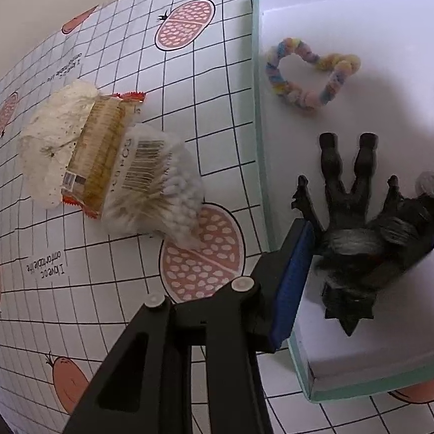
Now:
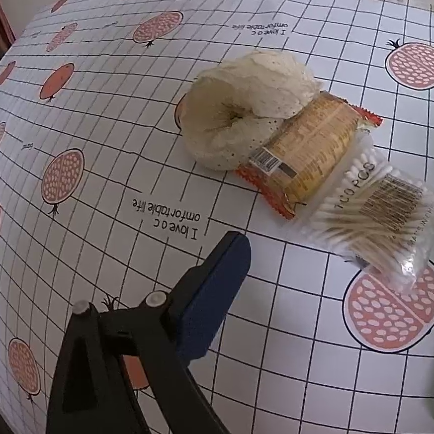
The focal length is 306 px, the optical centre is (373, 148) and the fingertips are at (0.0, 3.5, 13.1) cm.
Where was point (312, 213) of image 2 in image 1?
[104, 207]
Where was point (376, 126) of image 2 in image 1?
[142, 102]
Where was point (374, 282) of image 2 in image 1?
[176, 246]
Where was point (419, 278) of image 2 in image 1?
[208, 226]
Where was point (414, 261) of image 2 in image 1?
[180, 212]
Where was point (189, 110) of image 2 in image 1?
[28, 171]
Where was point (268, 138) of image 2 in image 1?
[69, 161]
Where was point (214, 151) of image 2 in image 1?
[45, 194]
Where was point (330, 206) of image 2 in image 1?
[109, 194]
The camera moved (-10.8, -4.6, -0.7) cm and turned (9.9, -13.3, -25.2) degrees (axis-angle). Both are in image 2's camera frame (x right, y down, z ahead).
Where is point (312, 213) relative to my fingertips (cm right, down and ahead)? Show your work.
Match in image 1: (104, 207)
Lens distortion: too large to triangulate
Estimated depth ≈ 17.9 cm
Right of the camera ≈ -3.7 cm
Down from the camera ≈ 3.9 cm
From the fingertips = (right, down, depth) - fingertips = (-3.7, 3.9, 17.9) - (0.0, 3.5, 13.1) = (-3.7, 0.4, 4.8) cm
If I closed now, would that point be between the fingertips? no
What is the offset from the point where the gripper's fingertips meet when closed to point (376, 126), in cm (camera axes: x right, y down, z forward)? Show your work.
Match in image 1: (142, 102)
Lens distortion: too large to triangulate
Estimated depth ≈ 23.1 cm
Right of the camera = (x - centre x) · depth / focal length = (376 - 373) · 23.1 / 306 = 0.2 cm
Down from the camera = (y - centre y) · depth / focal length = (126 - 148) · 23.1 / 306 = -1.7 cm
From the fingertips = (right, down, depth) - fingertips = (0.2, -1.7, 23.1) - (0.0, 3.5, 13.1) = (0.2, -5.2, 10.0) cm
If I closed now, would that point be between the fingertips? no
